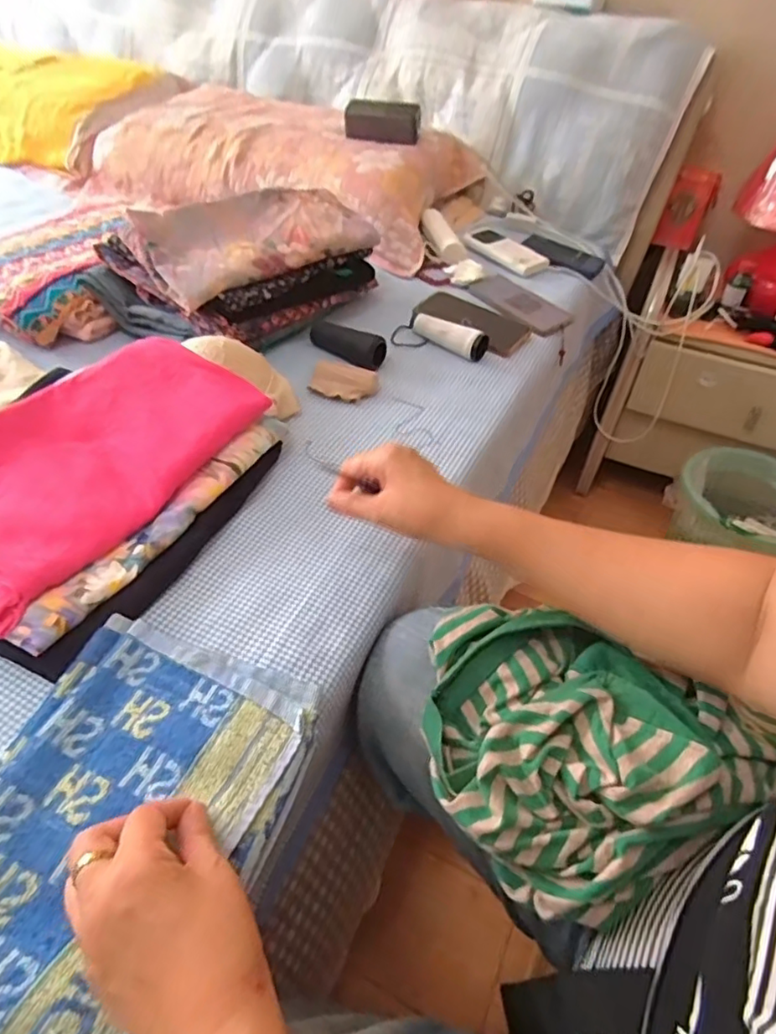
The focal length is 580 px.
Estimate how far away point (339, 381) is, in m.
0.696
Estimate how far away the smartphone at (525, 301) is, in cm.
89.1
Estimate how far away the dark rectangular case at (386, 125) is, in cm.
101.3
